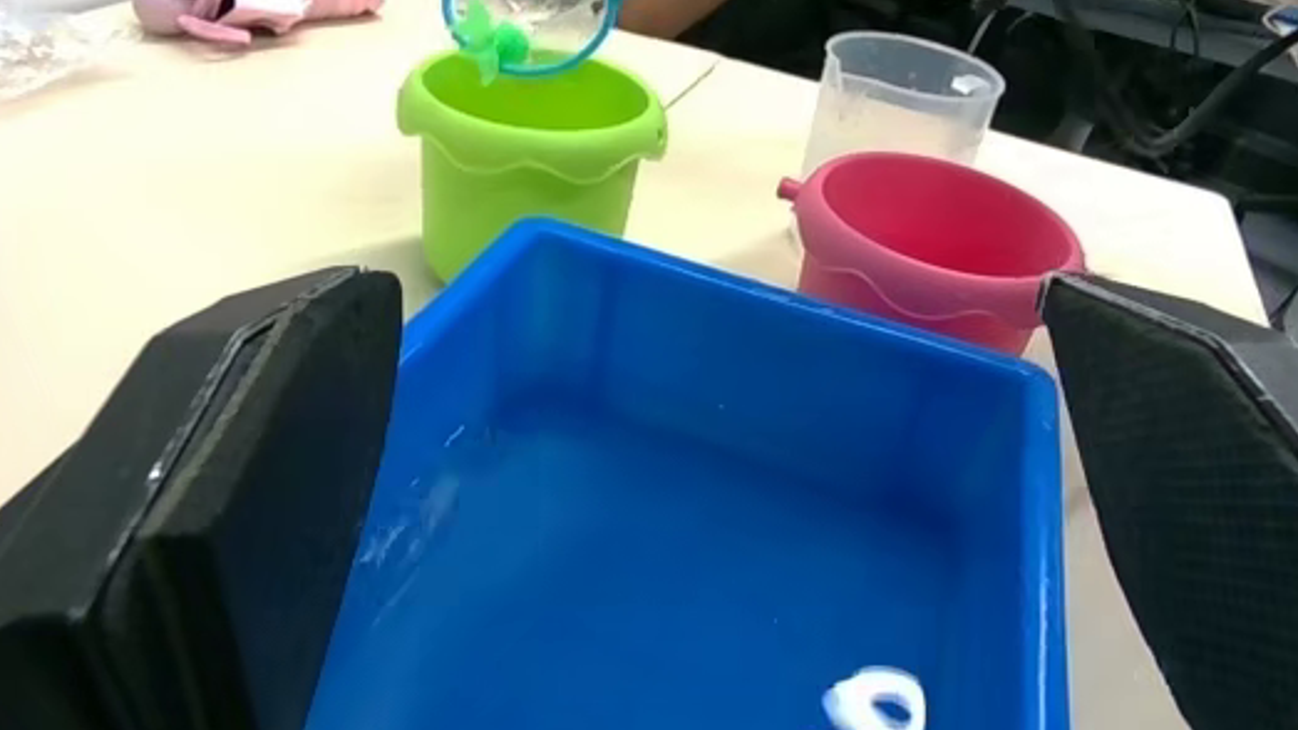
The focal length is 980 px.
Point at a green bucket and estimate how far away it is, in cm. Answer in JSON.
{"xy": [557, 147], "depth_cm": 41.1}
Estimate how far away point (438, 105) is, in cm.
40.7
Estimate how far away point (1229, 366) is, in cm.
6.9
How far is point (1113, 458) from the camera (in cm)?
8.4
